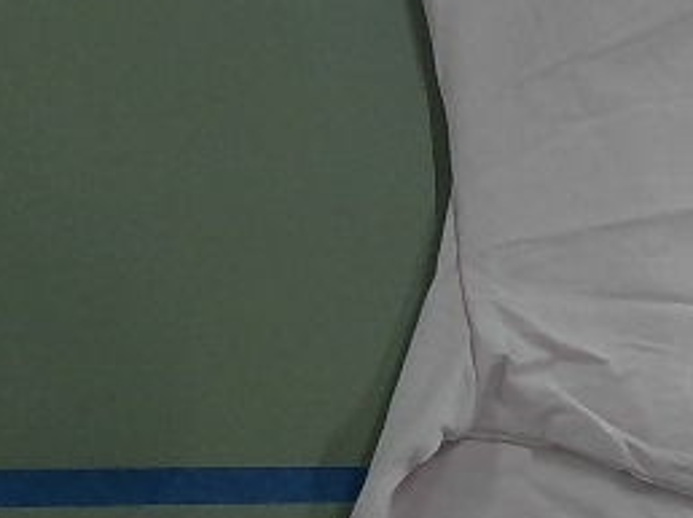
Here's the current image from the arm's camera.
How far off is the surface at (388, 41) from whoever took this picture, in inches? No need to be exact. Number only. 16
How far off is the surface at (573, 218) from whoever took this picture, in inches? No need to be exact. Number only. 15
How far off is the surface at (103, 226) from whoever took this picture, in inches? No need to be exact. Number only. 15
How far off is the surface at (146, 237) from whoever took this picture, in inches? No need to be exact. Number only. 14
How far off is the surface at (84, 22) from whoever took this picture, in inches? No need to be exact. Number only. 15
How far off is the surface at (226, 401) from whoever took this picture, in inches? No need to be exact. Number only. 14
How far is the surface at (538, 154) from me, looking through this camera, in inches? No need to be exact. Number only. 15
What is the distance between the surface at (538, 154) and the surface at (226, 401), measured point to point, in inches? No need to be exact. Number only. 5
